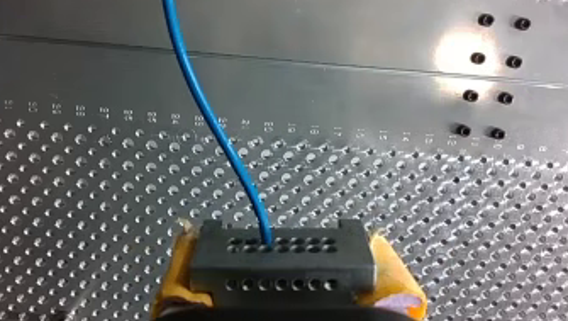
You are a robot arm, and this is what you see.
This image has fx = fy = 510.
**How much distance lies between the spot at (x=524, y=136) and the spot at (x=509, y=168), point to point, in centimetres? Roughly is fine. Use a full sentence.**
The spot at (x=524, y=136) and the spot at (x=509, y=168) sit about 3 centimetres from each other.

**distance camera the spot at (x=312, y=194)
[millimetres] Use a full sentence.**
The estimated depth of the spot at (x=312, y=194) from the camera is 458 millimetres.

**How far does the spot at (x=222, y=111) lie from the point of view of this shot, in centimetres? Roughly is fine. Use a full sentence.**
The camera is separated from the spot at (x=222, y=111) by 44 centimetres.

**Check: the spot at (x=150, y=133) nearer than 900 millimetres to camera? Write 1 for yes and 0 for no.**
1

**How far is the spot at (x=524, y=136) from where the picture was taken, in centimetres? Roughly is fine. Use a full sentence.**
The camera is separated from the spot at (x=524, y=136) by 45 centimetres.

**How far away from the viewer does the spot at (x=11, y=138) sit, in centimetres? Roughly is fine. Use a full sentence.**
The spot at (x=11, y=138) is at a depth of 44 centimetres.

